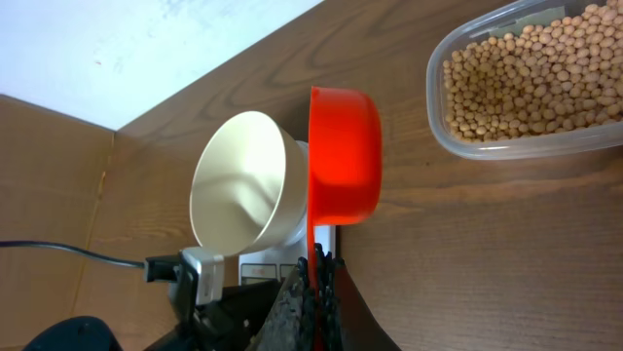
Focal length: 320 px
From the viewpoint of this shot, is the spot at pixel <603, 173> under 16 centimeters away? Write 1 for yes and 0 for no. 0
